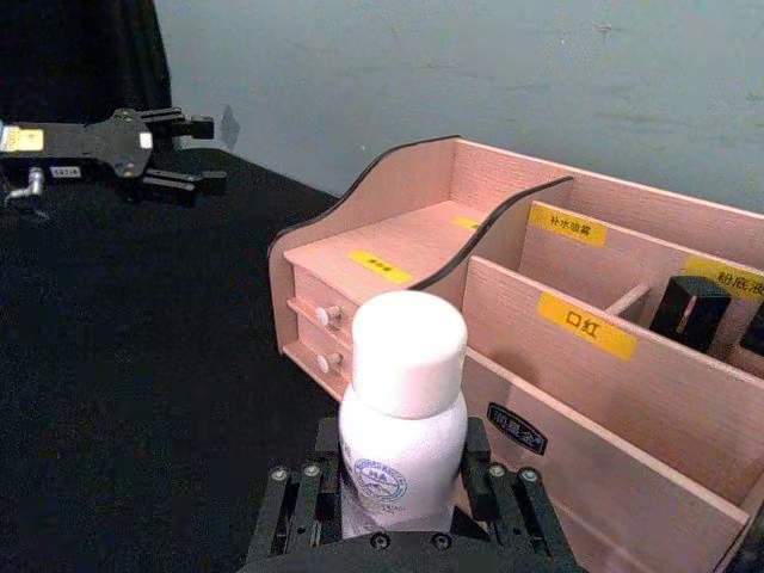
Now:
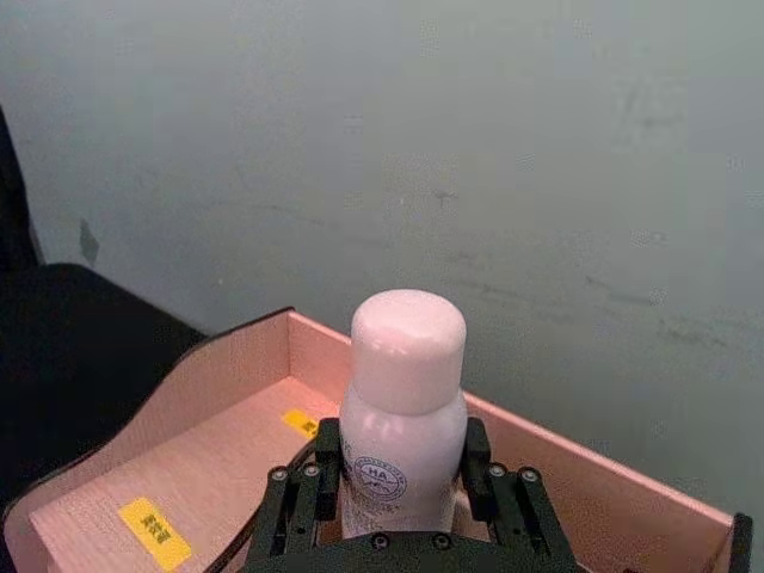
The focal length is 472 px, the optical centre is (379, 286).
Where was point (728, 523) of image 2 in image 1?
out of view
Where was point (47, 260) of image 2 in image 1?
[184, 147]
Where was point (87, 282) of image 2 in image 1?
[229, 160]
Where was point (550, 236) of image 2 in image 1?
[717, 56]
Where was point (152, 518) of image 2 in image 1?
[374, 260]
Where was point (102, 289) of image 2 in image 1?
[243, 166]
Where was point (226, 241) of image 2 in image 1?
[373, 106]
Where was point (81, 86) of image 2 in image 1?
out of view
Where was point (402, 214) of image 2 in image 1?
[562, 54]
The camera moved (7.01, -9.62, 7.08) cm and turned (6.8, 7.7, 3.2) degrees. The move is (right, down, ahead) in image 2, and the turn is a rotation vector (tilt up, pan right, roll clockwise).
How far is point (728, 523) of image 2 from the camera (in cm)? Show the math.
Same point in image 1: out of view, so can't triangulate
Estimated depth ≈ 18.4 cm
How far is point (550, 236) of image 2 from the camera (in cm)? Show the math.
Same point in image 1: (717, 56)
Lens distortion: small
Corrected for the turn = (717, 56) rotated by (-6.8, -7.7, -3.2) degrees = (606, 122)
Parallax in y = 122 - 236 = -114 px
Pixels from centre = 122 - 286 = -164 px
Depth = (focal length * move down - pixels from centre * move ahead) / parallax = (472 * (-9.62) - (-164) * 7.08) / (-114) = (-4540.64 - (-1161.12)) / (-114) = -3379.52 / (-114) = 29.6 cm
